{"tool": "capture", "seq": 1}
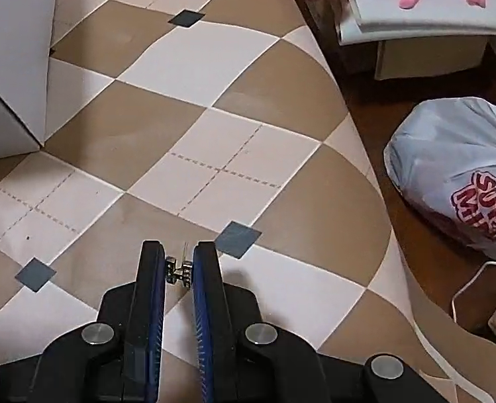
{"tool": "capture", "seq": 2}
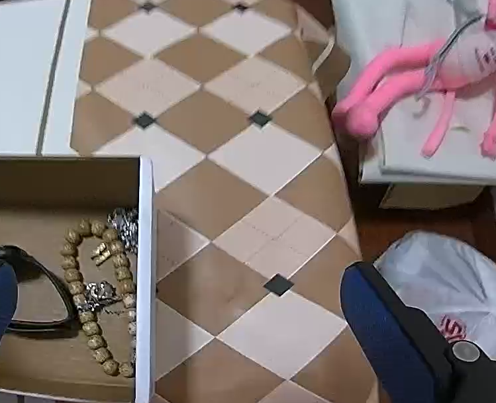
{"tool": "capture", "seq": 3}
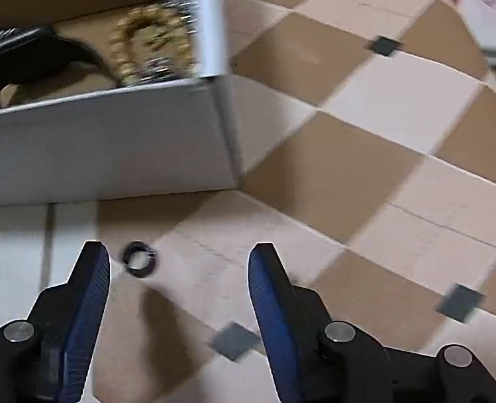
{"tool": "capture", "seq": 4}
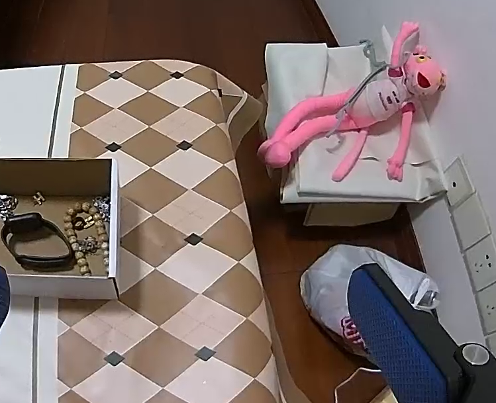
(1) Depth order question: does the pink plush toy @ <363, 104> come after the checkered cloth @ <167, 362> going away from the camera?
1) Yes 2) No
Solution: 1
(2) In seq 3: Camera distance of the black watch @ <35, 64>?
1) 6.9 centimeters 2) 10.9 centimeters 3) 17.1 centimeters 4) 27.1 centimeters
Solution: 3
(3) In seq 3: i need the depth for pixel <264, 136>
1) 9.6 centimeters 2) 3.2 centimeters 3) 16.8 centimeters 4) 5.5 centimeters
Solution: 3
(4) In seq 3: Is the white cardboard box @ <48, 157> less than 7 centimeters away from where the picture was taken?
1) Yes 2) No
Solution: 2
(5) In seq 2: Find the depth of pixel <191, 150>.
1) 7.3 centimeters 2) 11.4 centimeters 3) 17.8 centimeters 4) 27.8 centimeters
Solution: 4
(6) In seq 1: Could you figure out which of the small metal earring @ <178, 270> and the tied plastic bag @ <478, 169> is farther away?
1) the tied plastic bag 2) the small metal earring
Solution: 1
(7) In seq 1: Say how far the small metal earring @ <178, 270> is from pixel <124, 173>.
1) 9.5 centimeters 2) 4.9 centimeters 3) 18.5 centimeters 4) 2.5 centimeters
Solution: 2
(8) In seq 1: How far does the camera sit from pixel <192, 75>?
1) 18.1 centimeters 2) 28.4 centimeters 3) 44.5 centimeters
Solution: 1
